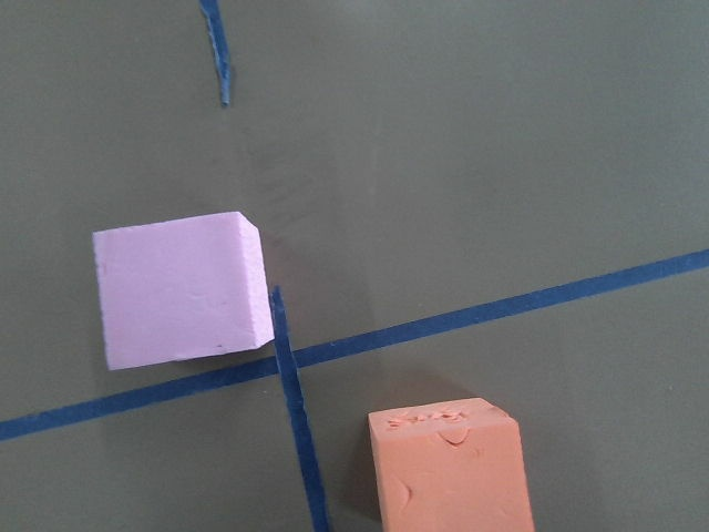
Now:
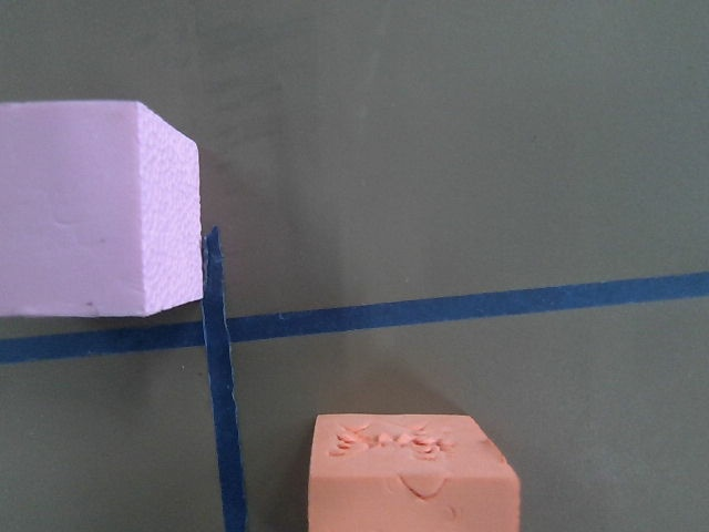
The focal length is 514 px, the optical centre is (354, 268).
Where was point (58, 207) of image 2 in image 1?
[192, 285]
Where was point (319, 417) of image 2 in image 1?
[370, 414]
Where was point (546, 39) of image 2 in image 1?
[491, 121]
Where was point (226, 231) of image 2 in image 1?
[285, 287]
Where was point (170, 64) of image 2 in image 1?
[230, 175]
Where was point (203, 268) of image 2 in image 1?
[272, 317]
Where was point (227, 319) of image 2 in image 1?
[293, 352]
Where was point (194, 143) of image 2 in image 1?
[256, 228]
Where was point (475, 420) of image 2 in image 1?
[484, 399]
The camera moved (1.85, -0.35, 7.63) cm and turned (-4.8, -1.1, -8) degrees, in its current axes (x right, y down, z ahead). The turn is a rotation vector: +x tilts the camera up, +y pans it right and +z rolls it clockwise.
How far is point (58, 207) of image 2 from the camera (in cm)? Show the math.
Match in image 1: (192, 285)
Lens distortion: small
Corrected for the turn = (192, 285) rotated by (4.8, 1.1, 8) degrees = (205, 220)
Disparity in x = 205 − 58 = 147 px
Pixels from centre = 205 − 354 = -149 px
Depth = (focal length × move right − pixels from centre × move ahead) ÷ disparity = (514 × 1.85 − (-149) × 7.63) ÷ 147 = (950.9 − (-1136.87)) ÷ 147 = 2087.77 ÷ 147 = 14.2 cm
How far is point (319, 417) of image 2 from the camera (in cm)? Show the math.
Match in image 1: (370, 414)
Lens distortion: small
Corrected for the turn = (370, 414) rotated by (4.8, 1.1, 8) degrees = (362, 370)
Disparity in y = 370 − 417 = -47 px
Pixels from centre = 370 − 268 = 102 px
Depth = (focal length × move down − pixels from centre × move ahead) ÷ disparity = (514 × (-0.35) − 102 × 7.63) ÷ (-47) = (-179.9 − 778.26) ÷ (-47) = -958.16 ÷ (-47) = 20.4 cm
